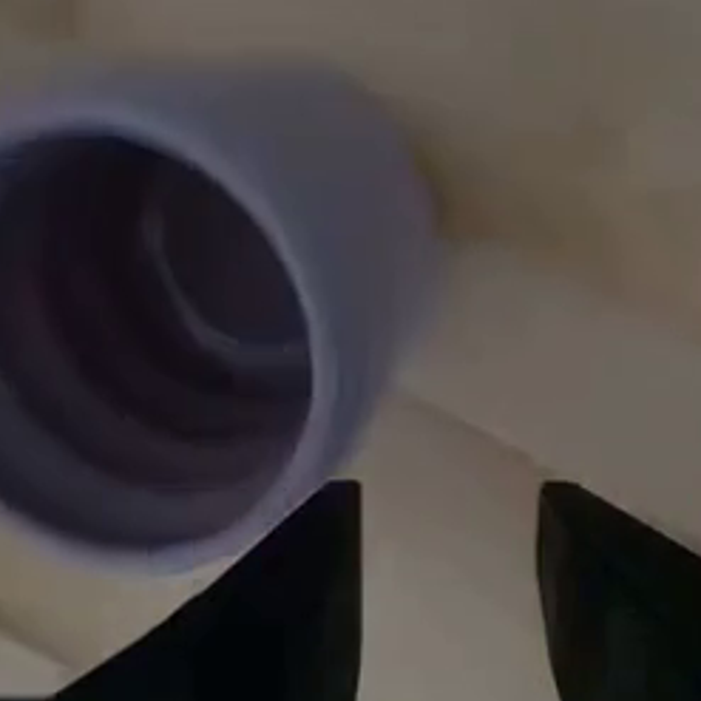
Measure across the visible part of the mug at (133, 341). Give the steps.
Real size ~ 7.4 cm
Edges: (58, 92), (201, 562)
Size in pixels = sqrt((201 - 58)**2 + (562 - 92)**2) = 491 px
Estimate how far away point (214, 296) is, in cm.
23.0
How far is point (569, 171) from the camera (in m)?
0.227
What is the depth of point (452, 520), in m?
0.259
